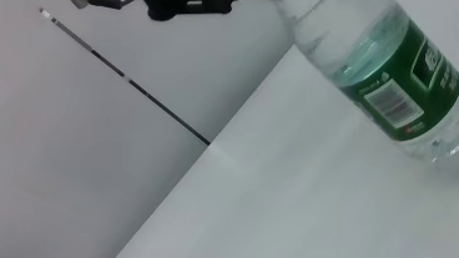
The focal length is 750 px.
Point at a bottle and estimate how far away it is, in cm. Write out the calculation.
Location: (349, 28)
Opposite edges: (323, 73), (394, 1)
Apparent size = √((394 - 323)² + (73 - 1)²) = 101 px
Real size ≈ 5.9 cm
Depth = focal length · real size / apparent size = 750 · 5.9 / 101 = 43.8 cm
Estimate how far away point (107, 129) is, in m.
0.861
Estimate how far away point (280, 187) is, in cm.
70.2
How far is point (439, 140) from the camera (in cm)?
47.7
